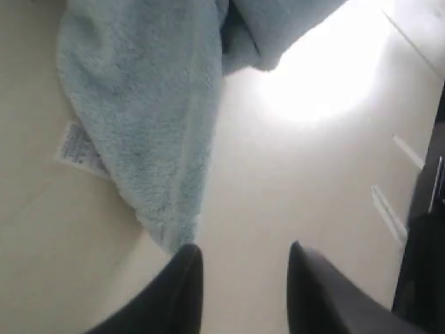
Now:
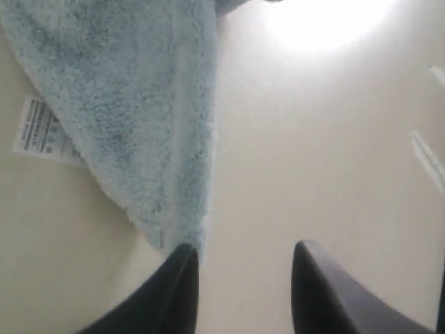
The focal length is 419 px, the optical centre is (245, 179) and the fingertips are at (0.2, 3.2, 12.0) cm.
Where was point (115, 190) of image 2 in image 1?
[131, 193]
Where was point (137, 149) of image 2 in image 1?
[151, 163]
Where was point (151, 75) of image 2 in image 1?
[169, 111]
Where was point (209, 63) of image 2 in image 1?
[214, 105]
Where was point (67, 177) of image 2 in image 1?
[91, 184]
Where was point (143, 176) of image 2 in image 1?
[154, 183]
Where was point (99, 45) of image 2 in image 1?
[130, 88]
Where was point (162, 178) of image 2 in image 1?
[169, 185]
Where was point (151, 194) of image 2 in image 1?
[159, 196]
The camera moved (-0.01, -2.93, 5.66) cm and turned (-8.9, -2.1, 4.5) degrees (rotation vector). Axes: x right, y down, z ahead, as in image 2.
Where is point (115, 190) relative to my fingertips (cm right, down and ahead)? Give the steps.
Same point in image 1: (131, 193)
Lens distortion: small
With the camera's turn undone = (131, 193) rotated by (8.9, 2.1, -4.5) degrees = (146, 136)
Parallax in y = 136 - 190 = -54 px
Pixels from centre = 136 - 179 = -43 px
Depth = (focal length * move down - pixels from centre * move ahead) / parallax = (419 * (-2.93) - (-43) * 5.66) / (-54) = (-1227.67 - (-243.38)) / (-54) = -984.29 / (-54) = 18.2 cm
Right of the camera = (x - centre x) * depth / focal length = (115 - 245) * 18.2 / 419 = -5.6 cm
Down from the camera = (y - centre y) * depth / focal length = (190 - 179) * 18.2 / 419 = 0.5 cm
From the fingertips = (right, down, depth) - fingertips = (-5.6, 0.5, 18.2) - (0.2, 3.2, 12.0) = (-5.8, -2.7, 6.2) cm
Between the fingers? no
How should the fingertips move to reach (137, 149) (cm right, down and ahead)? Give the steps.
Same point in image 1: (151, 163)
Lens distortion: small
With the camera's turn undone = (151, 163) rotated by (8.9, 2.1, -4.5) degrees = (162, 104)
Parallax in y = 104 - 149 = -45 px
Pixels from centre = 104 - 179 = -75 px
Depth = (focal length * move down - pixels from centre * move ahead) / parallax = (419 * (-2.93) - (-75) * 5.66) / (-45) = (-1227.67 - (-424.5)) / (-45) = -803.17 / (-45) = 17.8 cm
Right of the camera = (x - centre x) * depth / focal length = (137 - 245) * 17.8 / 419 = -4.6 cm
Down from the camera = (y - centre y) * depth / focal length = (149 - 179) * 17.8 / 419 = -1.3 cm
From the fingertips = (right, down, depth) - fingertips = (-4.6, -1.3, 17.8) - (0.2, 3.2, 12.0) = (-4.8, -4.5, 5.8) cm
Between the fingers? no
